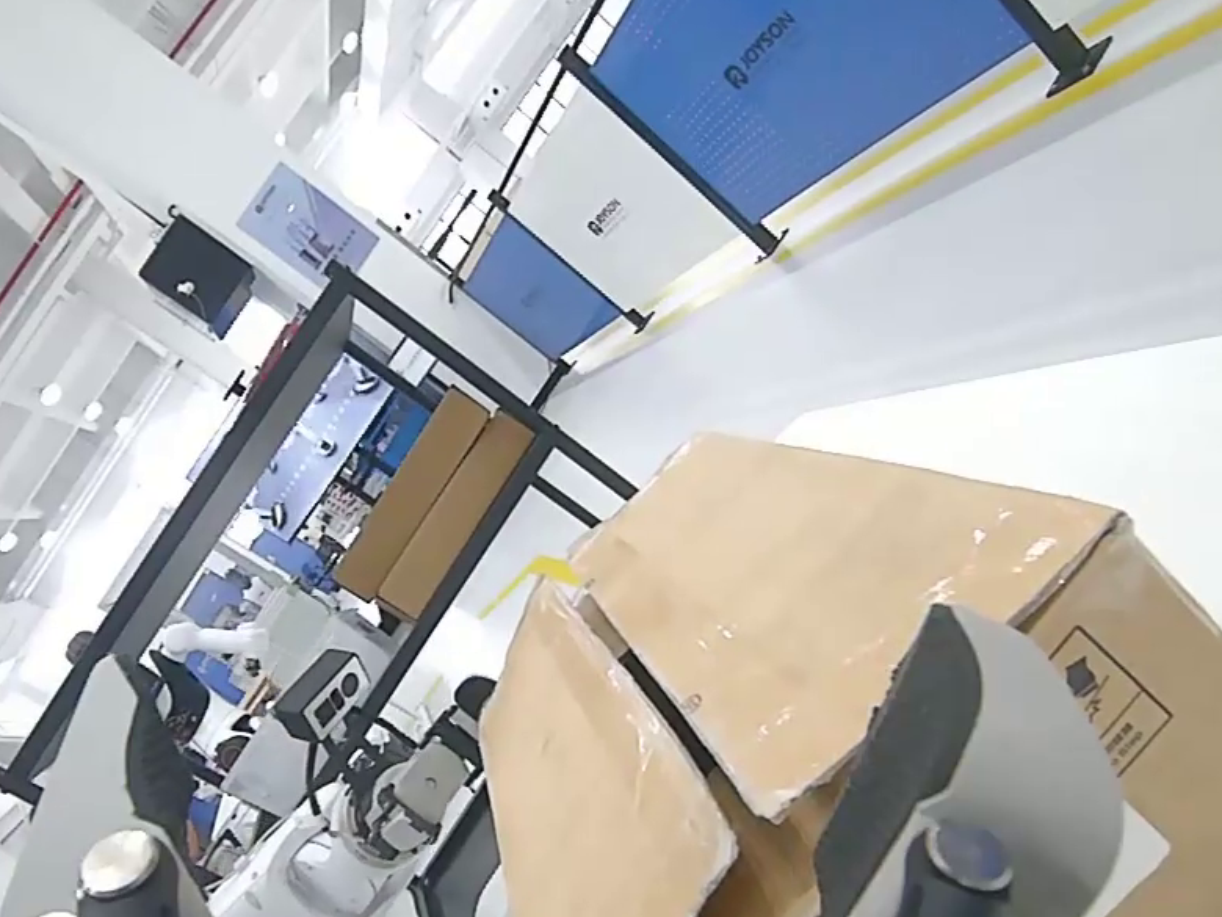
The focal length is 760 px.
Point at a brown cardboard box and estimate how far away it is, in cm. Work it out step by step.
Location: (456, 424)
Edge pixels: (350, 592), (471, 399)
Size in pixels = sqrt((471 - 350)^2 + (592 - 399)^2) = 228 px
Physical size: about 28.8 cm
Distance = focal length * physical size / size in pixels = 760 * 28.8 / 228 = 96.0 cm
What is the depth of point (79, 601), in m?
5.354
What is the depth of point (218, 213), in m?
3.527
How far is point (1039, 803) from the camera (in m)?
0.078
